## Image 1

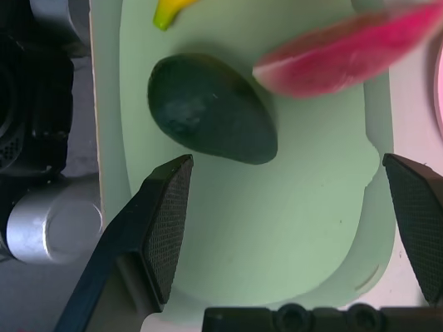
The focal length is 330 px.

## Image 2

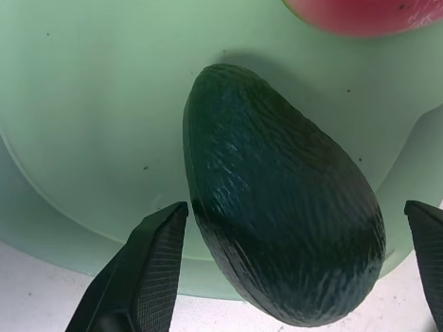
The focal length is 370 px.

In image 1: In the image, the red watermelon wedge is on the right.
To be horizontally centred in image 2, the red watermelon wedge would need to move left.
